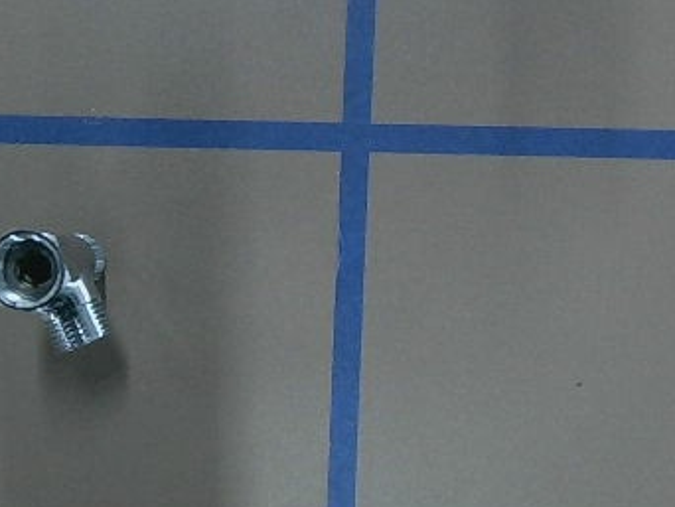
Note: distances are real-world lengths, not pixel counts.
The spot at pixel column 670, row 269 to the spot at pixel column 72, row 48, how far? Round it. 22cm
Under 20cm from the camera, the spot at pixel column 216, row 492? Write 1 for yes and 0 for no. 0
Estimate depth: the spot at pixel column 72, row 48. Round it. 32cm
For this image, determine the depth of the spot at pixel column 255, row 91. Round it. 32cm
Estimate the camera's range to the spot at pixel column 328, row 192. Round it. 32cm
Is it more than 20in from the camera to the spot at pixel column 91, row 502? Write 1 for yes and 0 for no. 0
